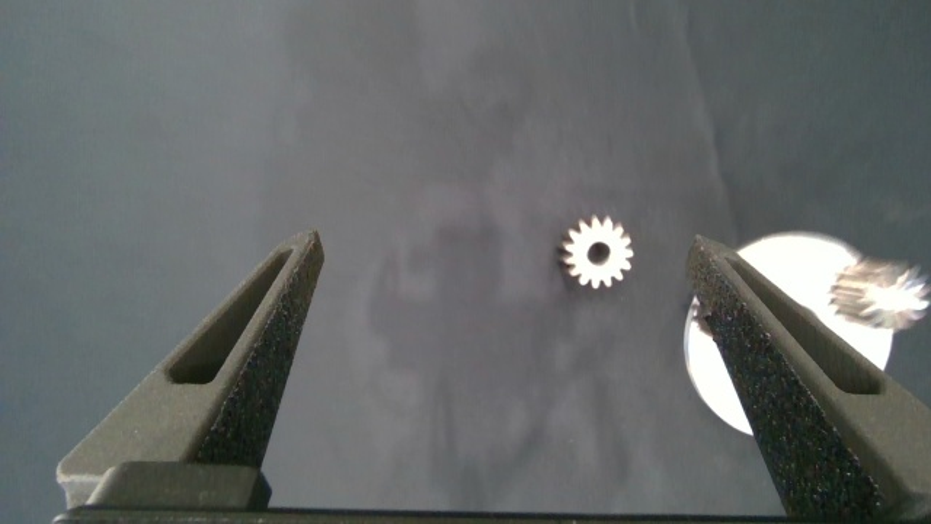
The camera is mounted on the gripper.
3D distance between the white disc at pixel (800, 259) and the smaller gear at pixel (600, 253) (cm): 14.1
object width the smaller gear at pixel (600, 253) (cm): 4.3
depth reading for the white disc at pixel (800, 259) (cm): 31.2
